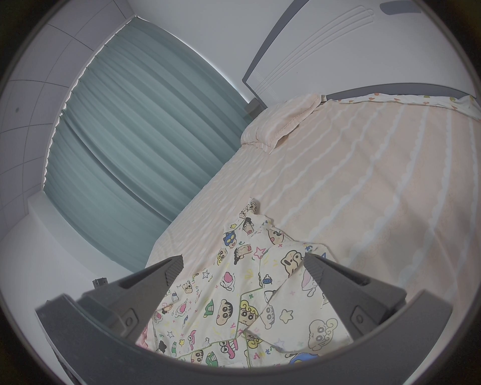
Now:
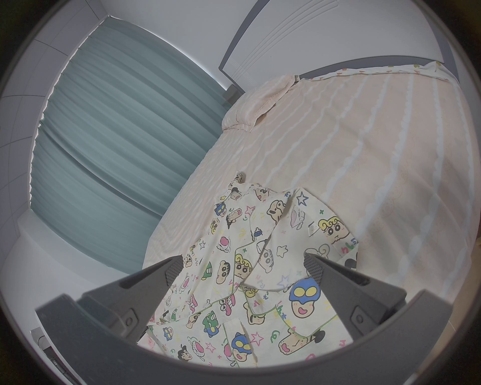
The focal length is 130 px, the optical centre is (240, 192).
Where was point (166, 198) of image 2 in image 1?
[177, 204]
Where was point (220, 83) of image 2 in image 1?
[242, 95]
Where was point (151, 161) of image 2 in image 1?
[167, 166]
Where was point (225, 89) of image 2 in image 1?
[248, 101]
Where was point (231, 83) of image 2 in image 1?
[253, 96]
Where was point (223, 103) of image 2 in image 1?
[245, 116]
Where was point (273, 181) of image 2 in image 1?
[289, 224]
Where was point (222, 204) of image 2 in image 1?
[232, 233]
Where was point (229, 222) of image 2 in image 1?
[237, 258]
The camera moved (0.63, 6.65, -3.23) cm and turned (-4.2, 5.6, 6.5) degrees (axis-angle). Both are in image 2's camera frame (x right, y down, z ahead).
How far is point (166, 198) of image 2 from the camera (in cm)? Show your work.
Same point in image 1: (177, 204)
Lens distortion: too large to triangulate
Estimated depth ≈ 151.8 cm
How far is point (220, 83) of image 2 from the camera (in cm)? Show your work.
Same point in image 1: (242, 95)
Lens distortion: too large to triangulate
Estimated depth ≈ 119.7 cm
